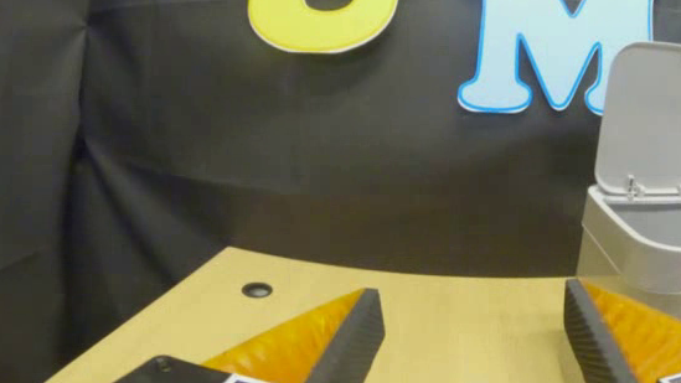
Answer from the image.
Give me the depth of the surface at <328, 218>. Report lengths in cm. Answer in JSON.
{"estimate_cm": 80.6}
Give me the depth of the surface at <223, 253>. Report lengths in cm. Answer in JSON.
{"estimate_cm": 88.9}
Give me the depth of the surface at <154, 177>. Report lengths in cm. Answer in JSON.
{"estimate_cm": 88.3}
